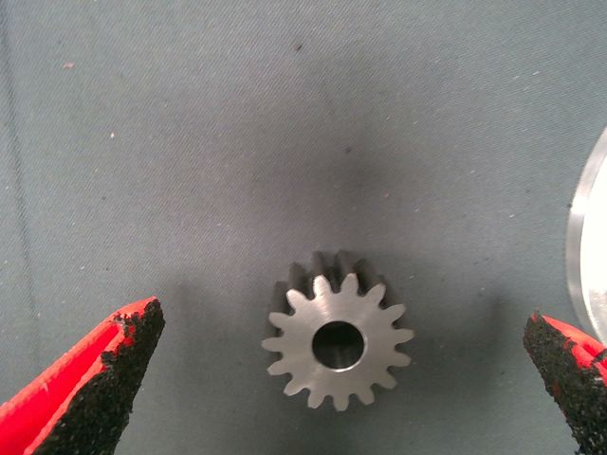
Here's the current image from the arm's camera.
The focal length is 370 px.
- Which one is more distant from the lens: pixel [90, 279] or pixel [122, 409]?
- Pixel [90, 279] is deeper.
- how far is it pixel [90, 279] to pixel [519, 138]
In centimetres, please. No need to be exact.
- Close to 15 cm.
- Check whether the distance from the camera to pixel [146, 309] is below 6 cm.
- No.
